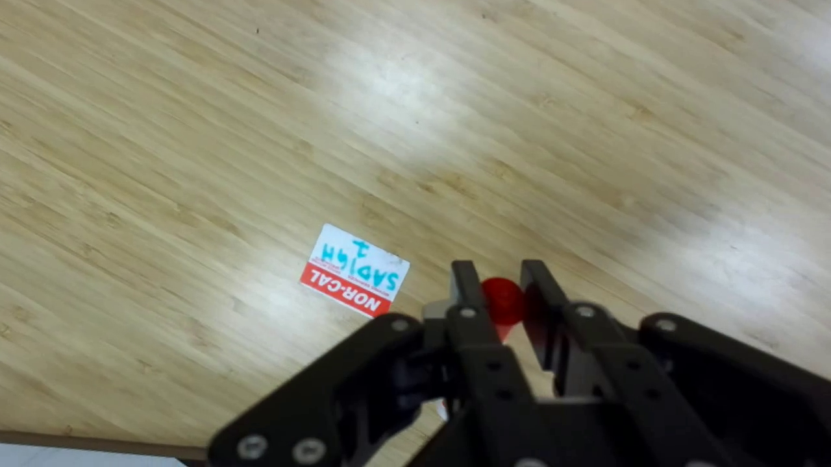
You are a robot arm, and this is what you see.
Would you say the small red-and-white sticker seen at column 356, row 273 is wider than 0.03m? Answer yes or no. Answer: yes
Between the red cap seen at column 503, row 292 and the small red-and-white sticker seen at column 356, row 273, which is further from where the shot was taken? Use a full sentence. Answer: Of the small red-and-white sticker seen at column 356, row 273 and the red cap seen at column 503, row 292, the more distant from the viewpoint is the small red-and-white sticker.
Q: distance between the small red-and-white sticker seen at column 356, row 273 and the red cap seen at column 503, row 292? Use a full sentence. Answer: The vector from the small red-and-white sticker seen at column 356, row 273 to the red cap seen at column 503, row 292 has a length of 0.111m.
